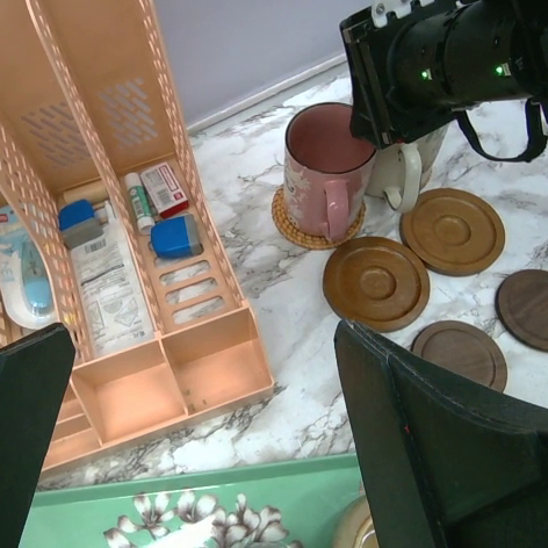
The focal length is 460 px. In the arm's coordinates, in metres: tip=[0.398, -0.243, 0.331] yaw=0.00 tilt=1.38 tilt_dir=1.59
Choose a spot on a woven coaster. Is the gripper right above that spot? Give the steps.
Woven coaster: pixel (315, 243)
Going straight down, the gripper lands at: (240, 458)
Offset right in the picture ~ 0.089 m
Offset up in the picture ~ 0.222 m
Picture right, in the arm's axes = (cos(yaw), sin(yaw)) = (cos(0.00), sin(0.00)) = (1.000, 0.000)
Picture up, in the arm's axes = (-sin(yaw), cos(yaw)) = (0.000, 1.000)
Move = offset right * picture right + offset up * picture up = 0.089 * (1.000, 0.000) + 0.222 * (0.000, 1.000) = (0.089, 0.222) m
Target = tip + move = (0.398, -0.243) + (0.089, 0.222) = (0.487, -0.021) m
Distance to move = sqrt(0.089**2 + 0.222**2) = 0.239 m
Lined up (within 0.02 m)? 0.239 >= 0.02, so no
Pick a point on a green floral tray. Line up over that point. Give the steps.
Green floral tray: pixel (291, 504)
Going straight down, the gripper lands at: (240, 458)
Offset right in the picture ~ 0.044 m
Offset up in the picture ~ -0.040 m
Picture right, in the arm's axes = (cos(yaw), sin(yaw)) = (cos(0.00), sin(0.00)) = (1.000, 0.000)
Picture up, in the arm's axes = (-sin(yaw), cos(yaw)) = (0.000, 1.000)
Move = offset right * picture right + offset up * picture up = 0.044 * (1.000, 0.000) + (-0.040) * (0.000, 1.000) = (0.044, -0.040) m
Target = tip + move = (0.398, -0.243) + (0.044, -0.040) = (0.442, -0.283) m
Distance to move = sqrt(0.044**2 + (-0.040)**2) = 0.059 m
Already lined up (within 0.02 m)? 0.059 >= 0.02, so no
